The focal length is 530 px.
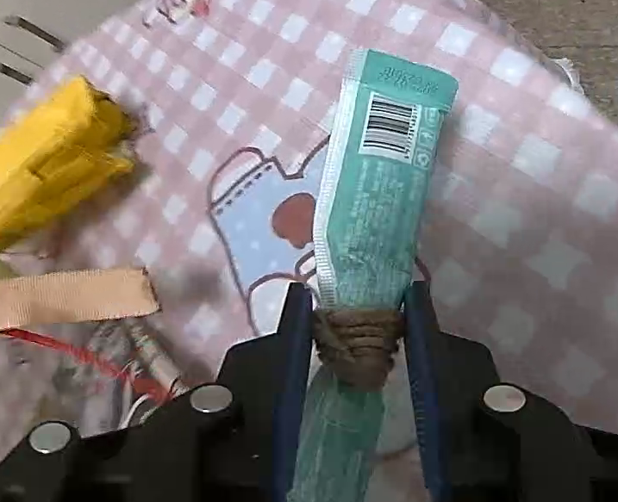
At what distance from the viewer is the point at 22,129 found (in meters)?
0.225

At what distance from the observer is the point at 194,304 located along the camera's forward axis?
0.219 metres

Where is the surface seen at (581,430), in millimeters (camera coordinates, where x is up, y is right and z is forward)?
(-31, 43, 75)

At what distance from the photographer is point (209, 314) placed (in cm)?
21.4

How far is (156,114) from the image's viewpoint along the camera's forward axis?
254mm

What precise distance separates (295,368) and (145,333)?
13.4 cm

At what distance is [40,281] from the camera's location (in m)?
0.162

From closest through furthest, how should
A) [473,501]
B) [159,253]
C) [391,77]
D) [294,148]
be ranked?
[473,501]
[391,77]
[294,148]
[159,253]

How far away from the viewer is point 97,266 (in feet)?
0.843

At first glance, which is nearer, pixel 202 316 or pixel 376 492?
pixel 376 492

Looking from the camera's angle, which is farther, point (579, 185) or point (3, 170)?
point (3, 170)

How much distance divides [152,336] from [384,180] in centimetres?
12.9

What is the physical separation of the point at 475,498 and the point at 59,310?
14.2 centimetres

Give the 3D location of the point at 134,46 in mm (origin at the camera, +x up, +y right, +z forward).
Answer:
(113, -103, 277)

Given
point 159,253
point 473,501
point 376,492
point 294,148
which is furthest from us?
point 159,253

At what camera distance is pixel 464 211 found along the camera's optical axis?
0.543 ft

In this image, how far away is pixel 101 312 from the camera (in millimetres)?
166

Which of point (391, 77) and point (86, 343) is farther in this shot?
point (86, 343)

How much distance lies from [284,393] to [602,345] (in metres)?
0.100

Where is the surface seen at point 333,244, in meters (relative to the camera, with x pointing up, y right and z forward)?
(0.002, 0.006, 0.127)

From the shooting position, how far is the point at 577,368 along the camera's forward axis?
0.455 feet

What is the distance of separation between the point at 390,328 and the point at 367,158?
0.043 metres

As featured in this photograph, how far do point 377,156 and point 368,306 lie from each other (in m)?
0.038
